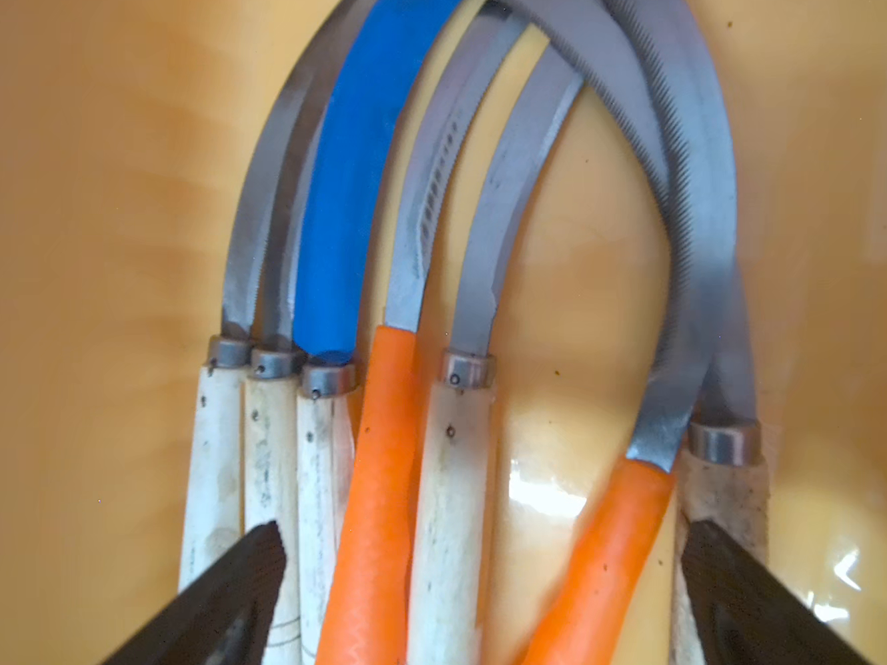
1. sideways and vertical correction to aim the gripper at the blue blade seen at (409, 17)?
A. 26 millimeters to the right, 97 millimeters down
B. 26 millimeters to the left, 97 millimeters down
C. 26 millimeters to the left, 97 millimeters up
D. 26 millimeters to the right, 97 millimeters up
C. 26 millimeters to the left, 97 millimeters up
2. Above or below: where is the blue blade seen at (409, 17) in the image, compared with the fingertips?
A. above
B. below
A. above
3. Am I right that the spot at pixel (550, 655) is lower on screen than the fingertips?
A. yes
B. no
A. yes
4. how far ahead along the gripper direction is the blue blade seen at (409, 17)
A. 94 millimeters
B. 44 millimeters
A. 94 millimeters
